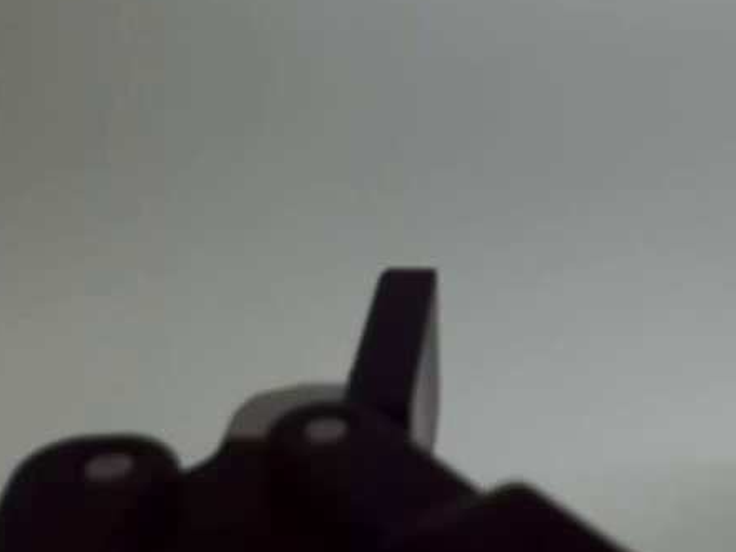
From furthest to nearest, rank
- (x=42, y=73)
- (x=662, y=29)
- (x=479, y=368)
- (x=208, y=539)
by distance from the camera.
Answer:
(x=479, y=368) > (x=42, y=73) > (x=662, y=29) > (x=208, y=539)

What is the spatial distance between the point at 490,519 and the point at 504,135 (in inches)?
17.03

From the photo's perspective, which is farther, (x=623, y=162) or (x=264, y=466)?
(x=623, y=162)

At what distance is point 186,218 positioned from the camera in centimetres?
55.3

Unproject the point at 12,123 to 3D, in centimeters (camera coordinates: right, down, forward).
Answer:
(-14.6, -6.4, 53.2)

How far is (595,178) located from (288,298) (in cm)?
15.2

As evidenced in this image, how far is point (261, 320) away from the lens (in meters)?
0.580

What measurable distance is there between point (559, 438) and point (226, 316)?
174 mm

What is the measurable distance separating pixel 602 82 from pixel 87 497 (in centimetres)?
42.2

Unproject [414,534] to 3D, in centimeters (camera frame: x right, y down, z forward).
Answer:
(0.4, 2.0, 9.5)

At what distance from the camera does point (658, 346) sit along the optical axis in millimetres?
575

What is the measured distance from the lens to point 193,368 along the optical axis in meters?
0.599

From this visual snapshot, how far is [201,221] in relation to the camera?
55.3cm

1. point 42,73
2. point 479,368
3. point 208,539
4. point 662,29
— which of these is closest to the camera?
point 208,539

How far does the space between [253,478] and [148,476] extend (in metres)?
0.011

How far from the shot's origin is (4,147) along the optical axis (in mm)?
538

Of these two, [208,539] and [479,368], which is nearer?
[208,539]

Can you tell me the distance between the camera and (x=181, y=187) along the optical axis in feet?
1.781

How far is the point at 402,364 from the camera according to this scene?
13.1cm

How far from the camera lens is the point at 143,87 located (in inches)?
20.36

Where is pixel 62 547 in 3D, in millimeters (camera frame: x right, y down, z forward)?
(-24, 21, 103)
